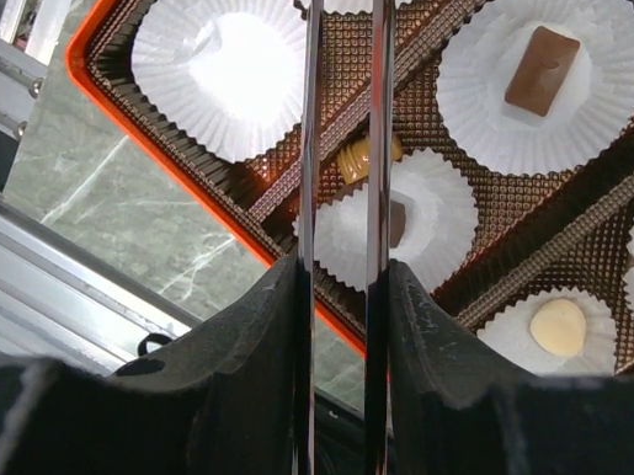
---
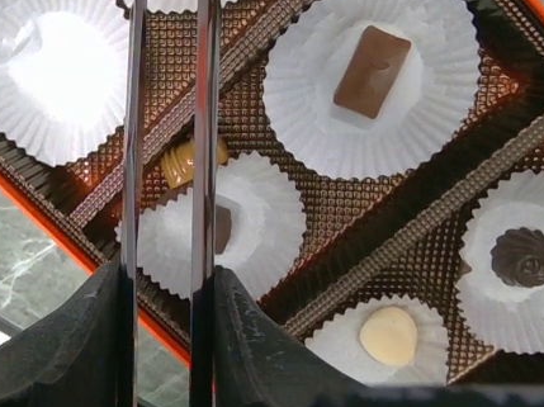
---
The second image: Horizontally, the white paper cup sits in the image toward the left.
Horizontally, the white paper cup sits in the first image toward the left.
